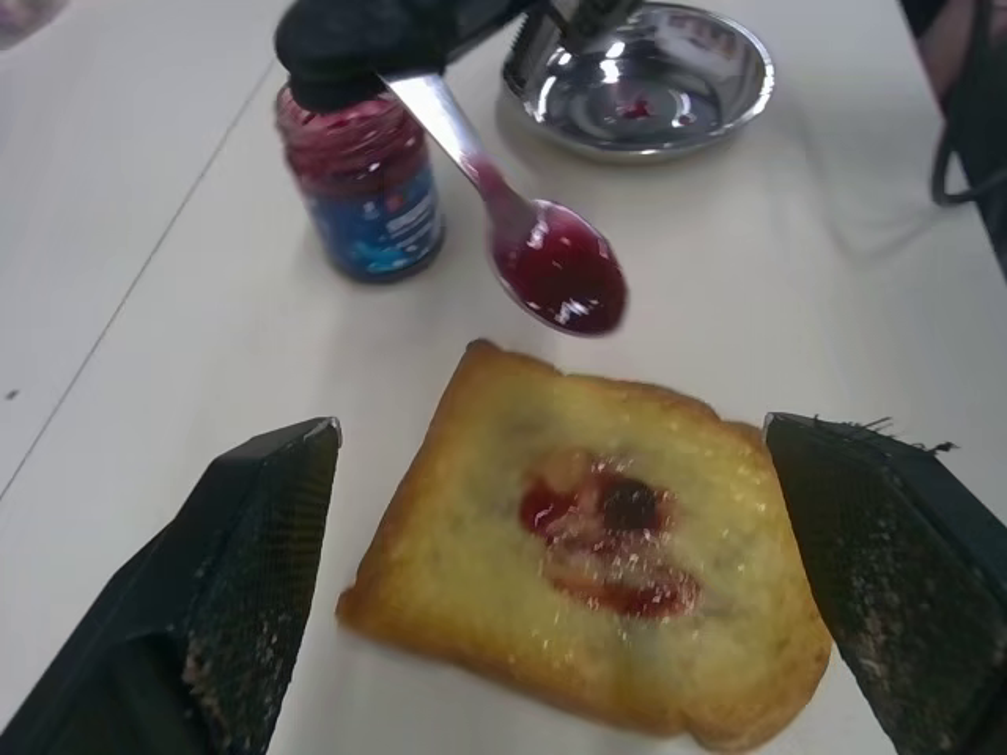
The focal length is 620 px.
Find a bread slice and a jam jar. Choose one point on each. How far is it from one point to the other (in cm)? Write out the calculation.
Bread slice: at (590, 606), depth ≈ 18.0 cm
Jam jar: at (362, 181), depth ≈ 24.2 cm
Gap across the image ≈ 16.5 cm
Depth gap = 24.2 - 18.0 = 6.2 cm
Total distance = √(gap across the image² + depth gap²) = √(16.5² + 6.2²) = 17.6 cm
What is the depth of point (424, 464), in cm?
21.2
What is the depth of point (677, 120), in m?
0.336
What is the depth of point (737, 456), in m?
0.200
